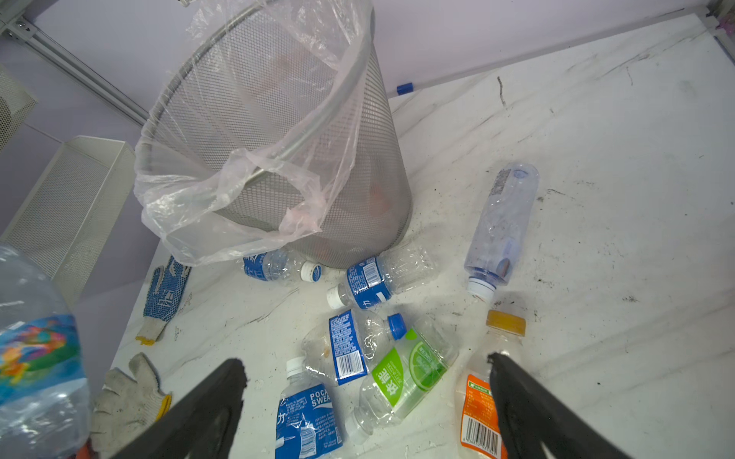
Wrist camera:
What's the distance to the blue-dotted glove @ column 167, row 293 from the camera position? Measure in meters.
0.573 m.
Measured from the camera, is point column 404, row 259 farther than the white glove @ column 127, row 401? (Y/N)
N.
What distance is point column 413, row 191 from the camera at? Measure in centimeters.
45.6 cm.
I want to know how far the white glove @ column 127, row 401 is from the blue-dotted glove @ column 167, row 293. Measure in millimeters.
190 mm.
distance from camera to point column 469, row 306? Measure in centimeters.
35.4 cm.
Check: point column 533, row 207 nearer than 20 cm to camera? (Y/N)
N.
